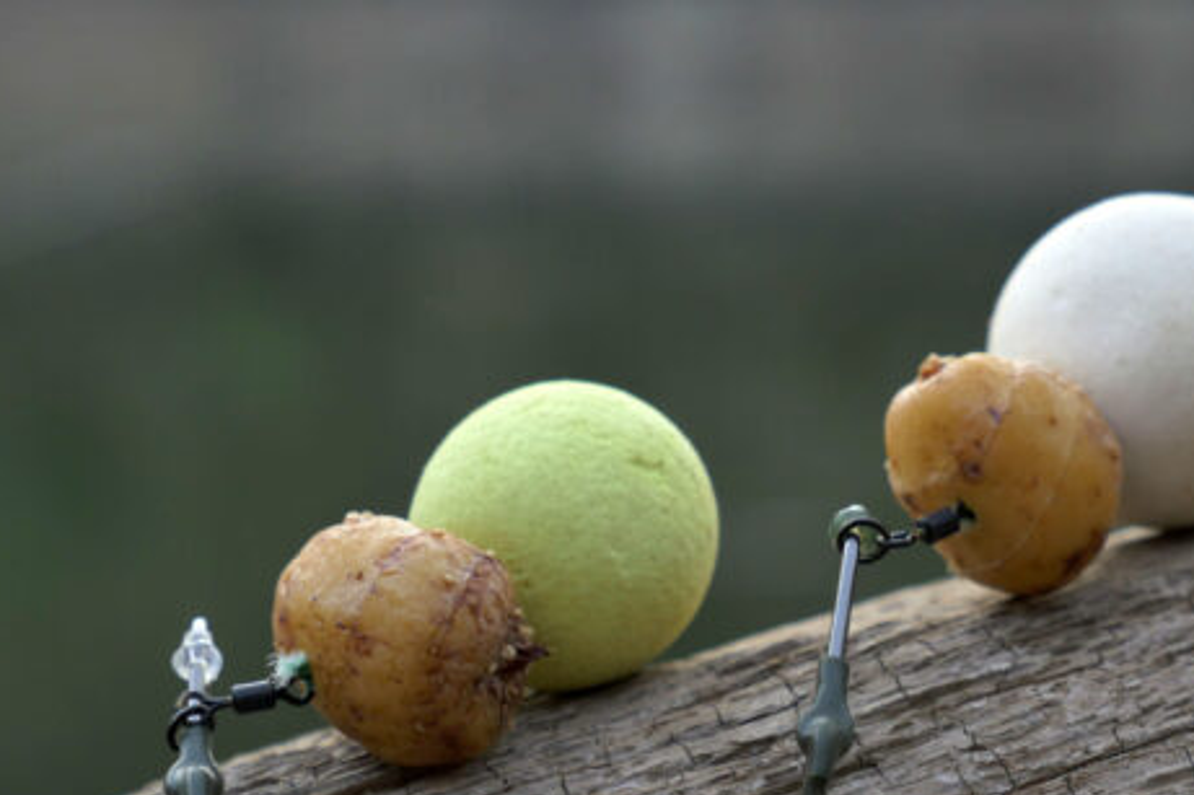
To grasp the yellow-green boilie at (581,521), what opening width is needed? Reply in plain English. The real width of the yellow-green boilie at (581,521) is roughly 0.5 inches.
